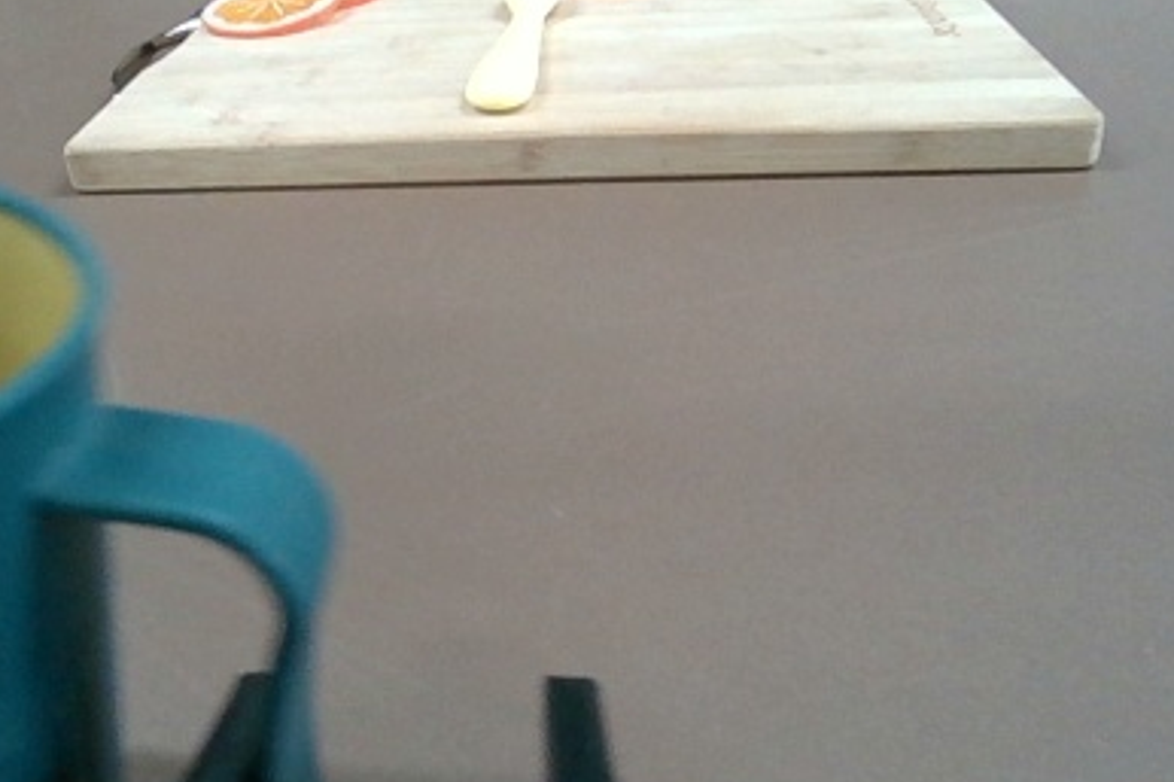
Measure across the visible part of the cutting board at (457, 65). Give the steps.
True size ~ 32.3 cm
Opposite edges: (142, 73), (1036, 53)
Size in the image = sqrt((1036 - 142)**2 + (73 - 53)**2) = 894 px
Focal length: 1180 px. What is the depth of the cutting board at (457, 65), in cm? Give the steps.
Depth = focal length * true size / size in the image = 1180 * 32.3 / 894 = 42.6 cm
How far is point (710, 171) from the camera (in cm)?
37.0
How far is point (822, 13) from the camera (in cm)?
45.7
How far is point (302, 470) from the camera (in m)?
0.129
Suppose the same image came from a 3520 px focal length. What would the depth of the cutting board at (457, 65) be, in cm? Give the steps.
Depth = focal length * true size / size in the image = 3520 * 32.3 / 894 = 127.2 cm
